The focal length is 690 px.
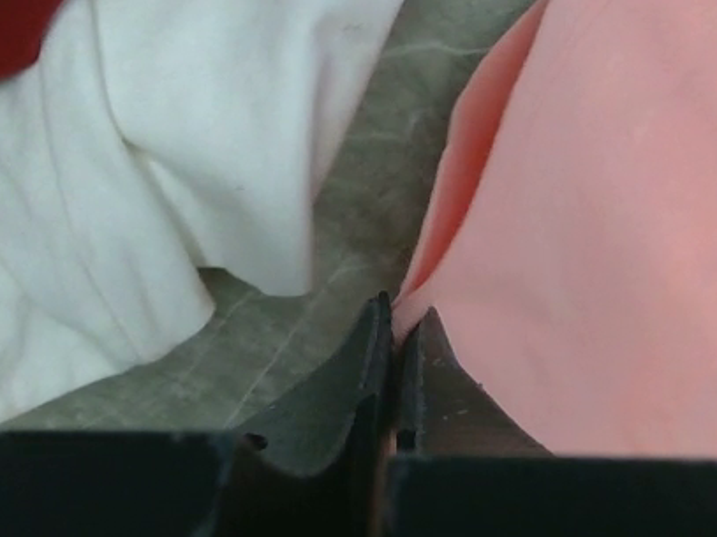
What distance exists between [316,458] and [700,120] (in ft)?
0.88

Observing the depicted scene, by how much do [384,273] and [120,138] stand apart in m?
0.12

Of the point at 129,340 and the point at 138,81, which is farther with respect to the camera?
the point at 129,340

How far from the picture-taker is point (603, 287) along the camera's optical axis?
0.896 feet

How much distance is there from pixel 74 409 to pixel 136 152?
4.58 inches

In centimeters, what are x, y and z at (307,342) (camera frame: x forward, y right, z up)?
(26.3, -1.8, -2.7)

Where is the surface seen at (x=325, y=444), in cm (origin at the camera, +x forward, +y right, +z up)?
(7.7, -0.3, -1.9)

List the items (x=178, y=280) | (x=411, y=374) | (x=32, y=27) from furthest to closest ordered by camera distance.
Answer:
1. (x=178, y=280)
2. (x=32, y=27)
3. (x=411, y=374)

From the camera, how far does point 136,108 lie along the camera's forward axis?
164 millimetres

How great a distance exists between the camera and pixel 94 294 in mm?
175

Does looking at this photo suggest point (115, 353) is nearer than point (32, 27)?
No

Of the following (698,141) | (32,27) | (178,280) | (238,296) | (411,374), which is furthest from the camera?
(698,141)

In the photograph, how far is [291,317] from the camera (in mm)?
260

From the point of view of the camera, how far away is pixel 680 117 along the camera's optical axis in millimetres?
273

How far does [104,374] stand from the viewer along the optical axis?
196mm

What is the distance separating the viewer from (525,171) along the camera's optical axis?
25.3 centimetres

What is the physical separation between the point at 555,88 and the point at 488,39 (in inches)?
1.27

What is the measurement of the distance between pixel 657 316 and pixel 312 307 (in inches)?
5.76

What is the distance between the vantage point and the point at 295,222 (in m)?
0.16

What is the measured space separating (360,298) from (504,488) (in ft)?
0.76

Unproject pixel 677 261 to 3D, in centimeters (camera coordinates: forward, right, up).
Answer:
(28.2, 13.6, 0.3)

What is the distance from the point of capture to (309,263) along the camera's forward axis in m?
0.17

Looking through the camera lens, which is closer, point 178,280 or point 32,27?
point 32,27
